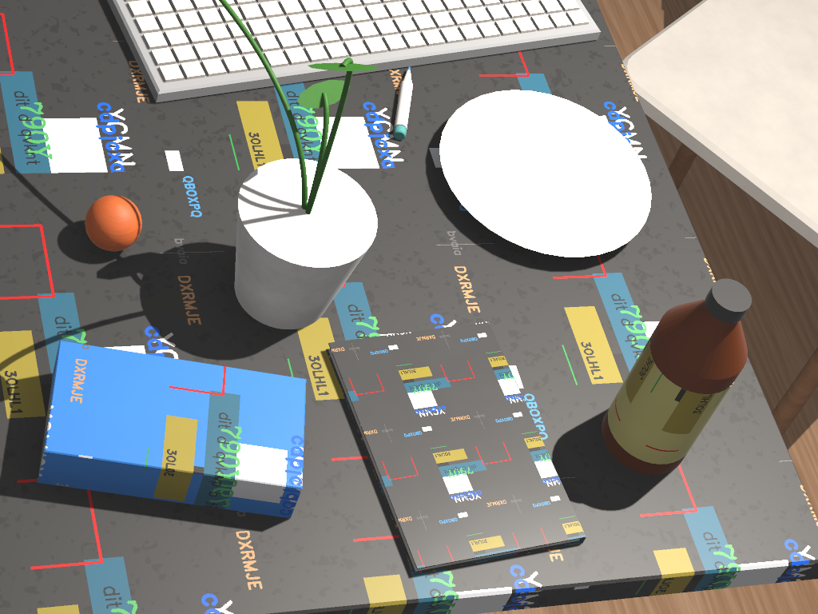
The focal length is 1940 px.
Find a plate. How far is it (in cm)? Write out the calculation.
Position in the image: (545, 173)
Opposite edges: (444, 128), (646, 218)
Span in the image = sqrt((646 - 444)**2 + (218 - 128)**2) = 221 px
True span ~ 18.6 cm
Distance from the camera = focal length * true span / span in the image = 1940 * 18.6 / 221 = 163.3 cm
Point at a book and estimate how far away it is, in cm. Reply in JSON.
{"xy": [453, 447], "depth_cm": 144.2}
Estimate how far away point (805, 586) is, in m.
2.535
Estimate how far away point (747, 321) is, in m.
2.805
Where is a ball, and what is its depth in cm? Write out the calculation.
Position in the image: (113, 223)
Opposite edges: (85, 223), (141, 223)
Span in the image = 141 - 85 = 56 px
True span ~ 4.2 cm
Distance from the camera = focal length * true span / span in the image = 1940 * 4.2 / 56 = 145.5 cm
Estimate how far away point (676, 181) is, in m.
2.919
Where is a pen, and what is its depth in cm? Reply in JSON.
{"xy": [403, 107], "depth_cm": 164.9}
